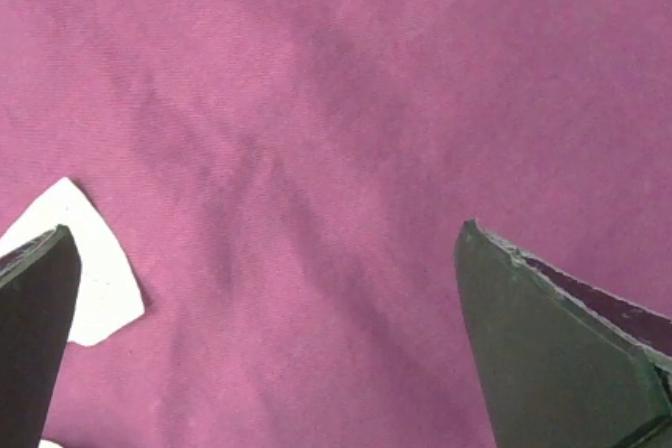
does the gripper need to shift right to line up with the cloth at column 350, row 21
yes
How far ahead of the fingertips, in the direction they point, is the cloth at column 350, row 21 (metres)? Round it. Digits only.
0.11
